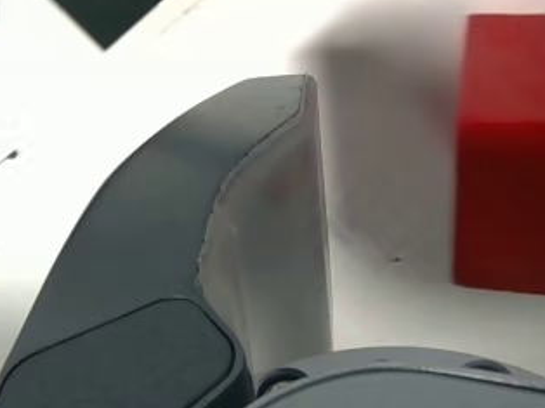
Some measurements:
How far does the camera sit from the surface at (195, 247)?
82 mm
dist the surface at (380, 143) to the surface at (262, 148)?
74 mm
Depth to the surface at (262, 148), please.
97 mm
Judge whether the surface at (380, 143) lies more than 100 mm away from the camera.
Yes
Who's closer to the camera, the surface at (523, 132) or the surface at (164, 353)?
The surface at (164, 353)
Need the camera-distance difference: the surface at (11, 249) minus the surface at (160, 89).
61 mm
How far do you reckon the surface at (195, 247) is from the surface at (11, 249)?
169 mm
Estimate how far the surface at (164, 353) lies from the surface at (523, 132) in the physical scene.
66 mm
